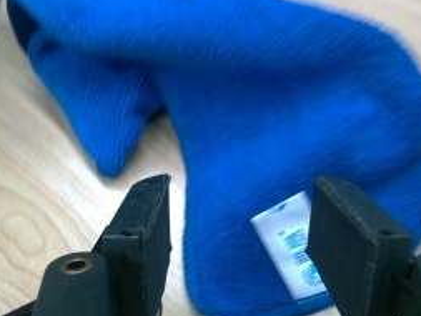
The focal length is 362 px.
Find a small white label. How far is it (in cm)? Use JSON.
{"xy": [291, 243], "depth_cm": 12.8}
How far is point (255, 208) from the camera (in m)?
0.133
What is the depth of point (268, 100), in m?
0.152
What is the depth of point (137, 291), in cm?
7.2
